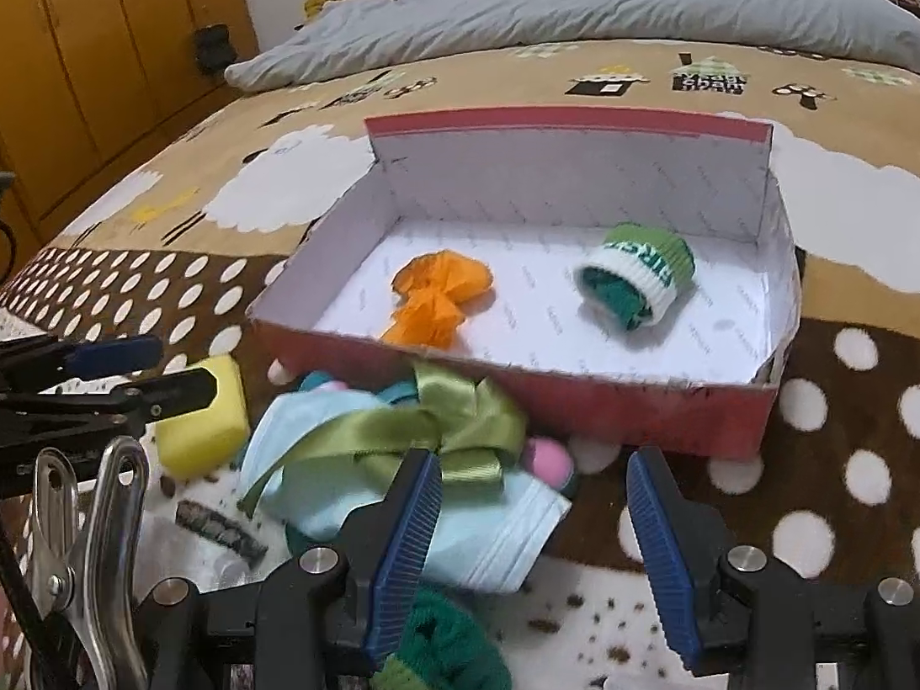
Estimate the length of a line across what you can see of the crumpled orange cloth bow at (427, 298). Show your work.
Real size: about 5.3 cm
Opposite edges: (392, 291), (476, 308)
Apparent size = sqrt((476 - 392)^2 + (308 - 291)^2) = 86 px
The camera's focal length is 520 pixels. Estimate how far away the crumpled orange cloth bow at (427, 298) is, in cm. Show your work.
Distance = focal length * real size / apparent size = 520 * 5.3 / 86 = 32.0 cm
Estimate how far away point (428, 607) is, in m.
0.14
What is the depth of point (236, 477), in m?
0.24
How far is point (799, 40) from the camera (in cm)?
75.1
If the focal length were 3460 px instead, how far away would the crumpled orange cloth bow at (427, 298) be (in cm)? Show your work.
Distance = focal length * real size / apparent size = 3460 * 5.3 / 86 = 213.2 cm
